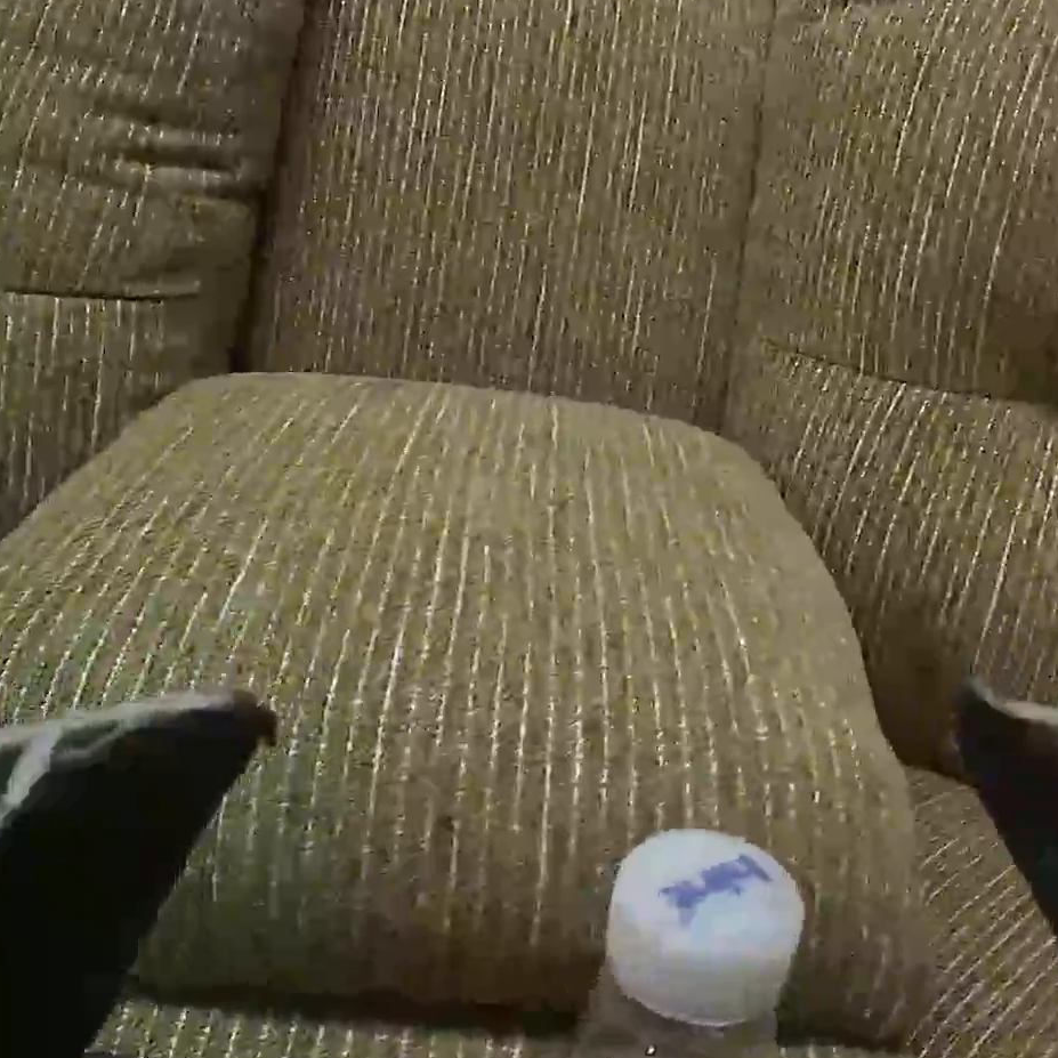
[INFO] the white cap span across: 33 millimeters.
